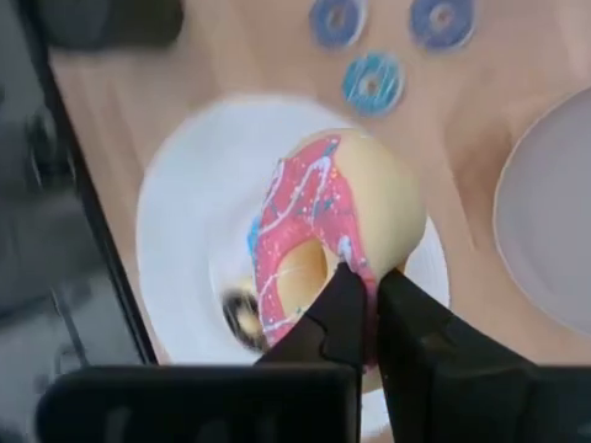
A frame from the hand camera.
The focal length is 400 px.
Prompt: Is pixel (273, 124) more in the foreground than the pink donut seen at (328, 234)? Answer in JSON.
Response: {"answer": false}

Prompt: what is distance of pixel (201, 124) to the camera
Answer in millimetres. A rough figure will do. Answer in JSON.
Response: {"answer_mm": 412}

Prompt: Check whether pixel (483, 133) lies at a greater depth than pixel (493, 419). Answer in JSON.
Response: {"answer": true}

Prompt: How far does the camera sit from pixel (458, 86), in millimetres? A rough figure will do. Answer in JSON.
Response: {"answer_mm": 296}

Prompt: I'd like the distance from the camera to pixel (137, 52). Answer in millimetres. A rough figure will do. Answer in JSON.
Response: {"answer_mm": 442}

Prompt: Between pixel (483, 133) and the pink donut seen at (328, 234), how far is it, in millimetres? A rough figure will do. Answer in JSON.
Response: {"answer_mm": 242}

